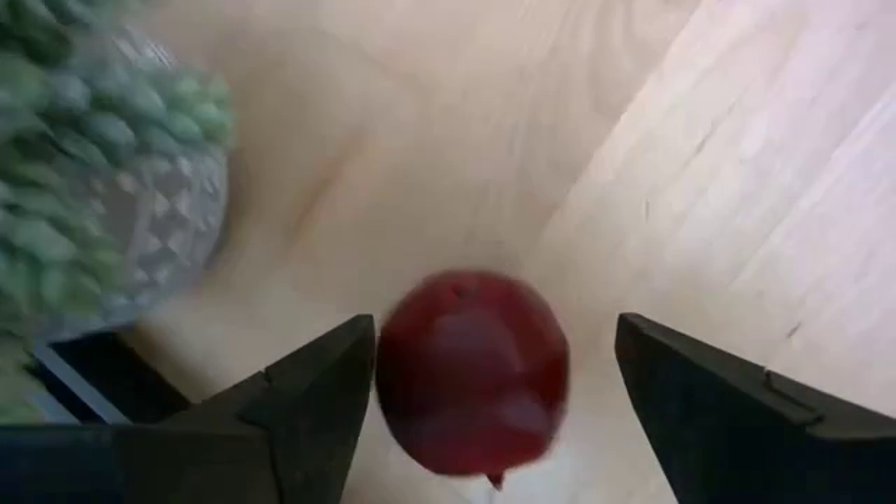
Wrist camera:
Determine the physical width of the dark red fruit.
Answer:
4.4 cm
